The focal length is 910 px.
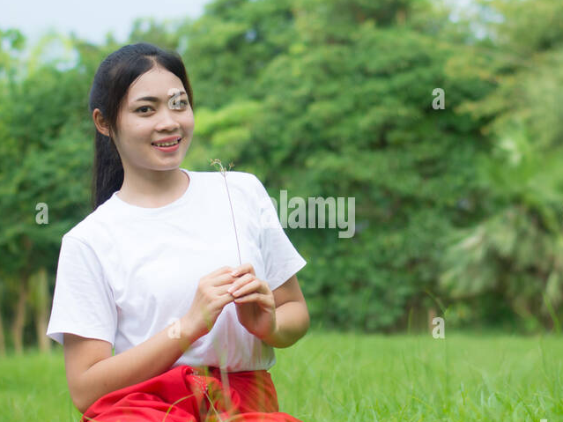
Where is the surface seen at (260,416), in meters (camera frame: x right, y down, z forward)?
(-0.06, 0.54, 2.40)

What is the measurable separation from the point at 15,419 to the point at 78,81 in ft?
51.5

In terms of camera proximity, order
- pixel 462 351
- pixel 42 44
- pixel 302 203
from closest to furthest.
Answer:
pixel 462 351 < pixel 302 203 < pixel 42 44

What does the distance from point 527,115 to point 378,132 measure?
3.34m

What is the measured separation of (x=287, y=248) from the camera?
267 cm

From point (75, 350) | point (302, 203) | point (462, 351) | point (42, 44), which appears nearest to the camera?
point (75, 350)

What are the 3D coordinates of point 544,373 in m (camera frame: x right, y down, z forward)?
(0.82, 0.51, 2.80)

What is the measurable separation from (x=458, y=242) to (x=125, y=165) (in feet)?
54.5

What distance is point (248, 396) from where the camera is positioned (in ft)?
8.31

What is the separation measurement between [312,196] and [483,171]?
3.67 meters

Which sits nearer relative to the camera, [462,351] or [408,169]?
[462,351]

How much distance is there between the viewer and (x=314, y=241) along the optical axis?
2012 cm

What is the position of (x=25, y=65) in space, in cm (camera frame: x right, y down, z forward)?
(-747, -424, 2721)

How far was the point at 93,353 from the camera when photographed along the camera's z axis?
2484mm

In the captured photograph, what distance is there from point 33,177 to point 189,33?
6.46 meters

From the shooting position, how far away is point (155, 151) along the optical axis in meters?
2.60

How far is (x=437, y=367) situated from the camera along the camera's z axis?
139 inches

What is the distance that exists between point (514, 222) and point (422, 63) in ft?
15.7

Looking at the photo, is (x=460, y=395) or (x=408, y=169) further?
(x=408, y=169)

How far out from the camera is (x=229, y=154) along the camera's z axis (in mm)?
19181

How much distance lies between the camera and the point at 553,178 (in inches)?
626

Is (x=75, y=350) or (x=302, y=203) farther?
(x=302, y=203)

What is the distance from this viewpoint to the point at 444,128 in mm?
20800
